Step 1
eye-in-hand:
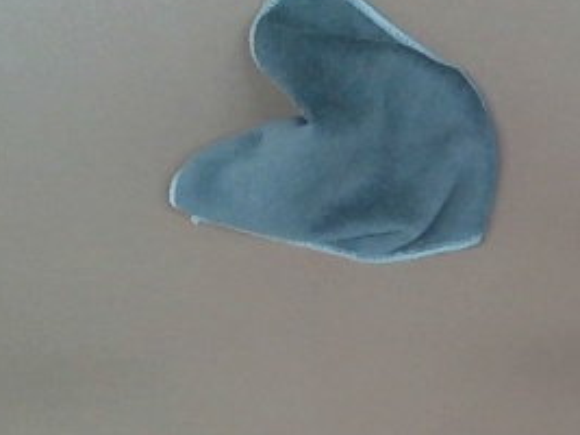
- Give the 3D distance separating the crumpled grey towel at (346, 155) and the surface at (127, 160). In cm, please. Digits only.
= 14.8
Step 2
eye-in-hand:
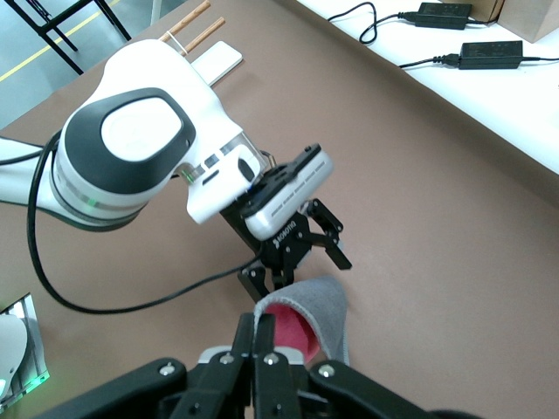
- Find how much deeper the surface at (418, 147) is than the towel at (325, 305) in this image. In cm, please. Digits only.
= 35.0
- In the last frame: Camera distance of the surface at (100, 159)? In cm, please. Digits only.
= 27.0
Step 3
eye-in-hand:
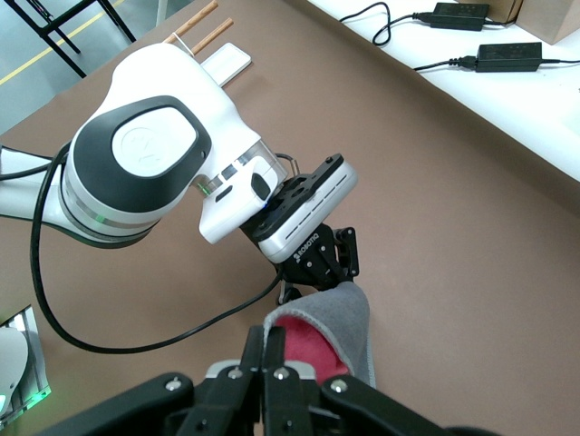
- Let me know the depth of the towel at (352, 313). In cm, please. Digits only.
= 30.8
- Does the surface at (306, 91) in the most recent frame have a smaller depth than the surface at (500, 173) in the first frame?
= no
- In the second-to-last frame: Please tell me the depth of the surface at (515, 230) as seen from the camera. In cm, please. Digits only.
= 53.6
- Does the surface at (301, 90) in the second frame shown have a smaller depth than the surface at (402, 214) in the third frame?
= no
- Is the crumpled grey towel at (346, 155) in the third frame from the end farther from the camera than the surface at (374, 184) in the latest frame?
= no
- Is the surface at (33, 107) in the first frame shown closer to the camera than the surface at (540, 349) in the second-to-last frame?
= no
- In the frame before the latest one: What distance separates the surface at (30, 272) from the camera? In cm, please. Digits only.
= 74.0
